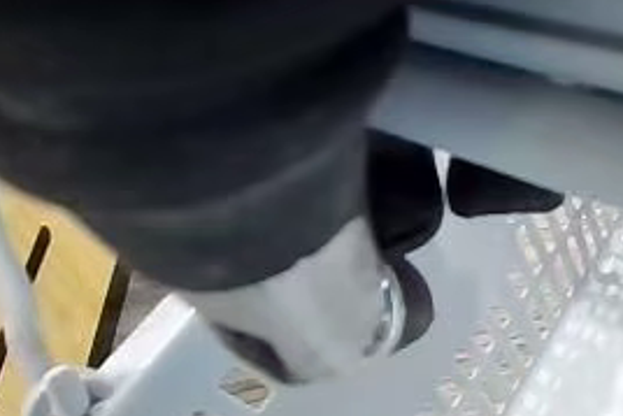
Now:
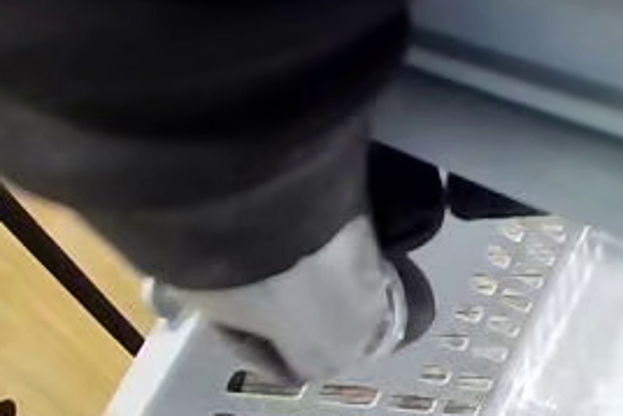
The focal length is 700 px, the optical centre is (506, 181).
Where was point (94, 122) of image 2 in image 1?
on the gripper
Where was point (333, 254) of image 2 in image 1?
on the gripper
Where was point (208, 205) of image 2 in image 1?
on the gripper
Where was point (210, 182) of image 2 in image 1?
on the gripper
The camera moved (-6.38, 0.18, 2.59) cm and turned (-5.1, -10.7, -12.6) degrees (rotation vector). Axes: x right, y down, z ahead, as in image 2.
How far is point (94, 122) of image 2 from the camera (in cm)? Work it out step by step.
Match in image 1: it moves with the camera, so can't triangulate
Depth by eye: about 5.3 cm
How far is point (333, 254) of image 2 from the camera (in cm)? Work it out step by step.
Match in image 1: it moves with the camera, so can't triangulate
Depth by eye: about 7.6 cm
